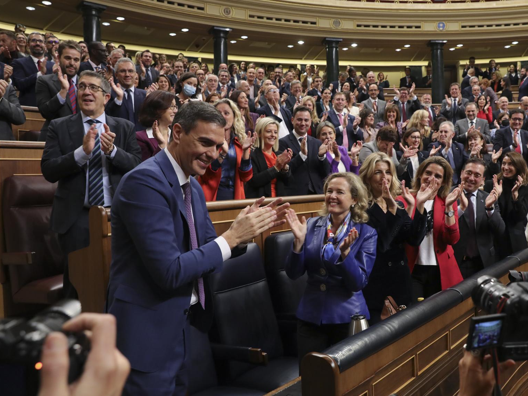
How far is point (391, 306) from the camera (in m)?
1.847
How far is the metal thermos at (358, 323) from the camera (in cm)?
149.8
